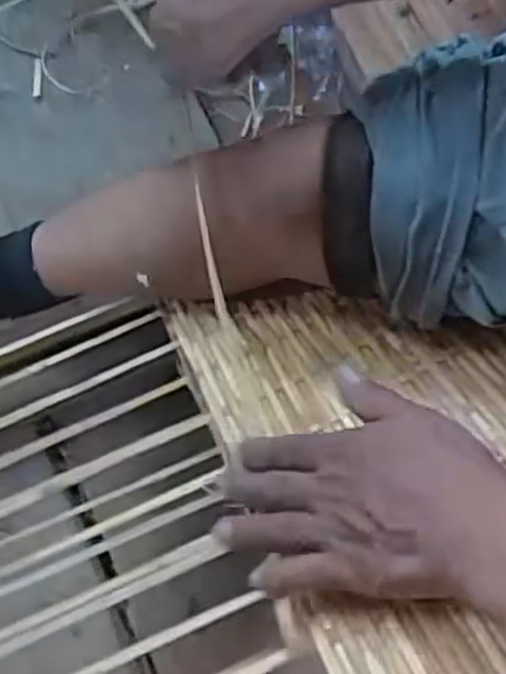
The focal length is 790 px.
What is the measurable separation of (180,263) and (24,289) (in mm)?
163

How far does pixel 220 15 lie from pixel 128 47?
418 mm

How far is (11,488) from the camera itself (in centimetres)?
65.7

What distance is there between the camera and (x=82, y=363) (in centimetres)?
62.8

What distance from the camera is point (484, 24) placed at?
558 mm

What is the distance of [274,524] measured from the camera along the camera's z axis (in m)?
0.426

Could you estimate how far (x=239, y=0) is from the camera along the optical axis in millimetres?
401

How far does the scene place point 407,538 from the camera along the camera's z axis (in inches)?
14.93

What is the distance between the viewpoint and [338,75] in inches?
30.01

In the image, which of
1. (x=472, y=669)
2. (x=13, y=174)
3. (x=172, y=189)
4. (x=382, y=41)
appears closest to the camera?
(x=472, y=669)

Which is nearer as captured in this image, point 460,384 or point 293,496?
point 293,496

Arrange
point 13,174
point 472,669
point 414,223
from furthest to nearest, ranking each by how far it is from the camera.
point 13,174 → point 414,223 → point 472,669

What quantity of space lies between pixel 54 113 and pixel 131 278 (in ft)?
0.908

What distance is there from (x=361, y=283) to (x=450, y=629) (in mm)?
198

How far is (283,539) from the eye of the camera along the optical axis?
424mm

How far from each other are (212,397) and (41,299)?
0.694ft

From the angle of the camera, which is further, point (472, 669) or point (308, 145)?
point (308, 145)

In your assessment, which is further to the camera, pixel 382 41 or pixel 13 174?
pixel 13 174

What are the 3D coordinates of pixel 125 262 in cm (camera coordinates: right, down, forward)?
(-9.8, -5.8, 60.0)

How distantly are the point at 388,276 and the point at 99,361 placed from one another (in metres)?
0.269

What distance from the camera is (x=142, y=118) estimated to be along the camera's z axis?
0.791m

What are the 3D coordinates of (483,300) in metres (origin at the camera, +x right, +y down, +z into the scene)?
(0.126, -0.020, 0.433)

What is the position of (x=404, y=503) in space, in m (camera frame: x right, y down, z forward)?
(0.072, 0.079, 0.382)
